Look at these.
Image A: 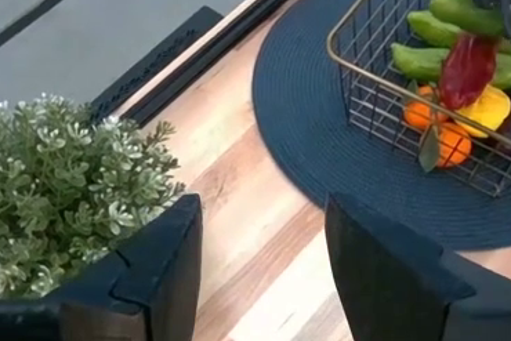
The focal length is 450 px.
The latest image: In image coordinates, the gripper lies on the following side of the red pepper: left.
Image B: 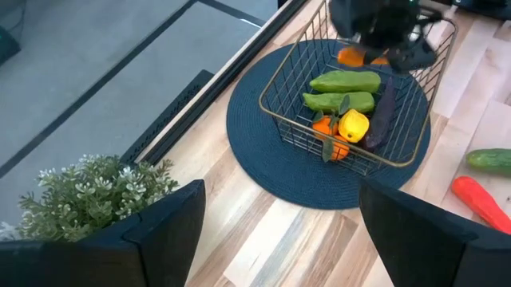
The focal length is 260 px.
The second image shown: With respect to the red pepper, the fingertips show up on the left side of the frame.
